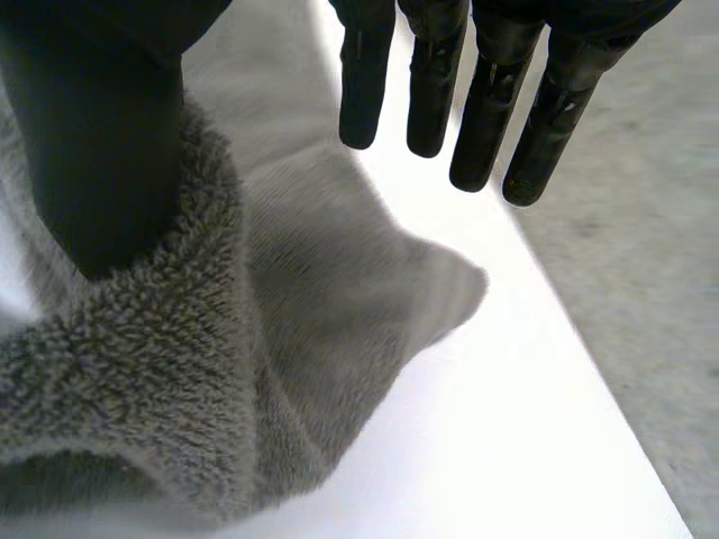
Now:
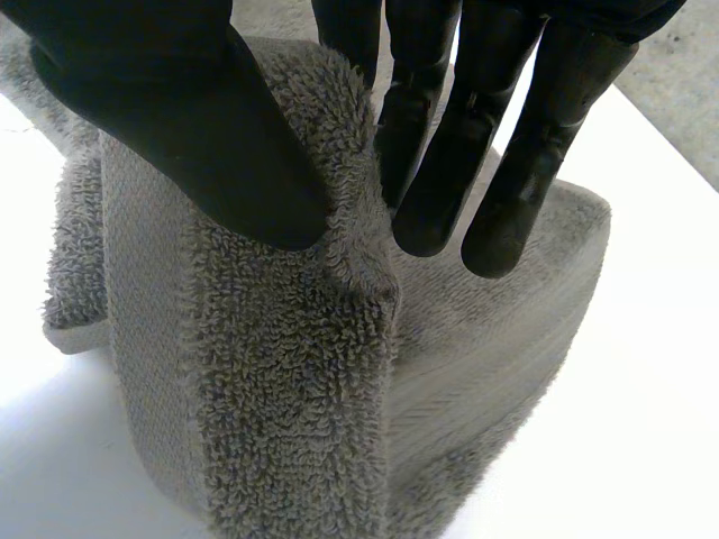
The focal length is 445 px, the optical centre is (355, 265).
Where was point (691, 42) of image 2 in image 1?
[605, 232]
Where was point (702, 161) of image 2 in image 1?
[599, 350]
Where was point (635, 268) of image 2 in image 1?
[504, 471]
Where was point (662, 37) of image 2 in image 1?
[580, 219]
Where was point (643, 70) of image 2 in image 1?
[559, 245]
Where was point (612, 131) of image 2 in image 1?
[517, 301]
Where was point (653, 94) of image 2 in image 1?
[565, 270]
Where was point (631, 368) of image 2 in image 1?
out of view
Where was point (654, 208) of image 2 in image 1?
[541, 397]
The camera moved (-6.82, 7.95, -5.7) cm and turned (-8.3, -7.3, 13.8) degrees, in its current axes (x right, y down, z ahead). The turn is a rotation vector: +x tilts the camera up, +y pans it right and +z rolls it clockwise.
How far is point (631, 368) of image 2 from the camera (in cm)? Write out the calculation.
Same point in image 1: out of view, so can't triangulate
Depth by eye ~ 38.5 cm
